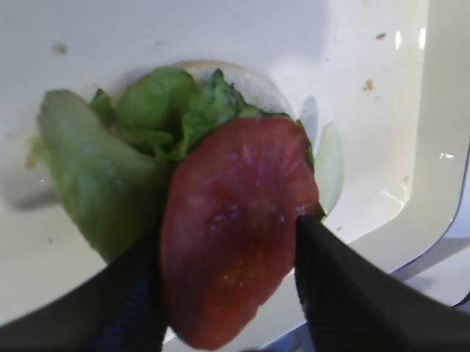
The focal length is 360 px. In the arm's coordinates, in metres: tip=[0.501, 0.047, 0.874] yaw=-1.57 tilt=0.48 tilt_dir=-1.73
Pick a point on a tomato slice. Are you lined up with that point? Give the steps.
Tomato slice: pixel (235, 220)
Going straight down, the gripper lands at: (238, 242)
Gap right in the image ~ -0.007 m
Gap up in the image ~ 0.018 m
Image right, in the arm's axes = (cos(yaw), sin(yaw)) = (cos(-1.57), sin(-1.57)) = (0.001, -1.000)
Image up, in the arm's axes = (-sin(yaw), cos(yaw)) = (1.000, 0.001)
Move = gap right * image right + gap up * image up = -0.007 * (0.001, -1.000) + 0.018 * (1.000, 0.001) = (0.018, 0.007) m
Goal = tip + move = (0.501, 0.047) + (0.018, 0.007) = (0.519, 0.054) m
Distance to move = sqrt(0.018**2 + 0.007**2) = 0.019 m
Lined up (within 0.02 m)? 0.019 < 0.02, so yes
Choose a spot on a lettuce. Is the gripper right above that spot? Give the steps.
Lettuce: pixel (88, 184)
Going straight down, the gripper lands at: (238, 242)
Gap right in the image ~ -0.042 m
Gap up in the image ~ 0.028 m
Image right, in the arm's axes = (cos(yaw), sin(yaw)) = (cos(-1.57), sin(-1.57)) = (0.001, -1.000)
Image up, in the arm's axes = (-sin(yaw), cos(yaw)) = (1.000, 0.001)
Move = gap right * image right + gap up * image up = -0.042 * (0.001, -1.000) + 0.028 * (1.000, 0.001) = (0.028, 0.042) m
Goal = tip + move = (0.501, 0.047) + (0.028, 0.042) = (0.529, 0.089) m
Distance to move = sqrt(0.028**2 + 0.042**2) = 0.050 m
Lined up (within 0.02 m)? 0.050 >= 0.02, so no
